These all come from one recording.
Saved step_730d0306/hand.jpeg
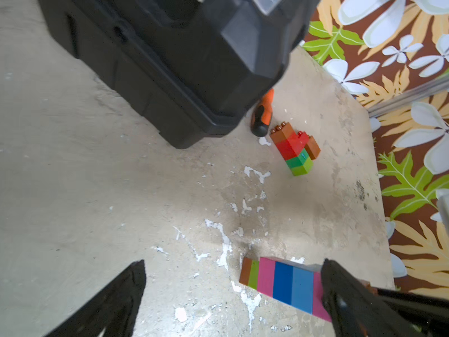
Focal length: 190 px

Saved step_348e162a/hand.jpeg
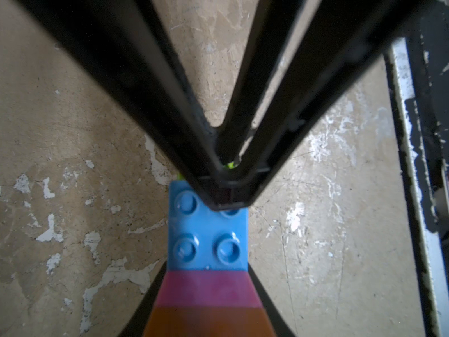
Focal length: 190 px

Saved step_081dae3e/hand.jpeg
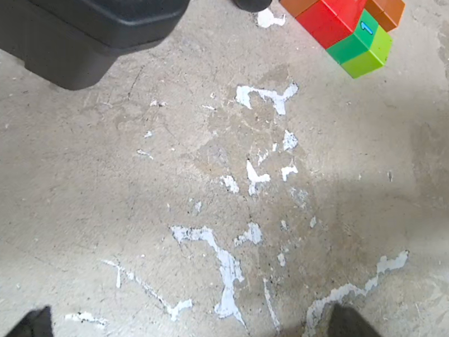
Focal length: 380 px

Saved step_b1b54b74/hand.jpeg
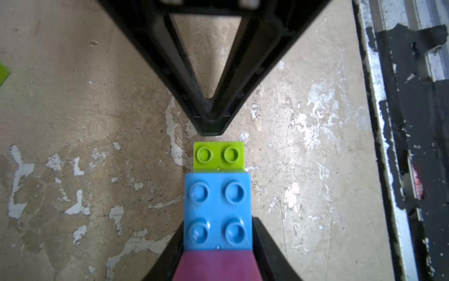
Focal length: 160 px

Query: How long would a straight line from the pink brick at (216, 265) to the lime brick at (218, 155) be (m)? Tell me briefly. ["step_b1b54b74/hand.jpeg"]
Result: About 0.049 meters.
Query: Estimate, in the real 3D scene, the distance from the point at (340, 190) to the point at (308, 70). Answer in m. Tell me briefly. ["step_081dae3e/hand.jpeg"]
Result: Just about 0.095 meters.
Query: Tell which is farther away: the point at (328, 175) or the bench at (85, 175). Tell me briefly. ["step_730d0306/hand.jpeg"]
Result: The point at (328, 175).
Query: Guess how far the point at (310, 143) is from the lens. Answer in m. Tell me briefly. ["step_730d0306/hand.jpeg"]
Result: Estimated at 0.380 meters.
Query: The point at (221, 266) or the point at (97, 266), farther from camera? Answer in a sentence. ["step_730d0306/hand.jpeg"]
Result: It would be the point at (221, 266).
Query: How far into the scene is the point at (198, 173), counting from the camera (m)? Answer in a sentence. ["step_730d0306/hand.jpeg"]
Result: It's about 0.268 meters away.
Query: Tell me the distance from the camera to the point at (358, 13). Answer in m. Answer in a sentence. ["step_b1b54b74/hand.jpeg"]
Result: I'd say 0.147 meters.
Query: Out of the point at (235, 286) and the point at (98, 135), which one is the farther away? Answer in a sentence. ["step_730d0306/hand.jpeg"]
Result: The point at (235, 286) is the farther one.
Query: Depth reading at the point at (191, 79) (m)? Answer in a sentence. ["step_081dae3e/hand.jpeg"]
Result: The depth is 0.257 meters.
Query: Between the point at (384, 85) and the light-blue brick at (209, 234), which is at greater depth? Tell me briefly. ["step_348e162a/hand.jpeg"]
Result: Probably the point at (384, 85).
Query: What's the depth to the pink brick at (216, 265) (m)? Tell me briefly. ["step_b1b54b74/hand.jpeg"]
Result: Roughly 0.062 meters from the viewpoint.
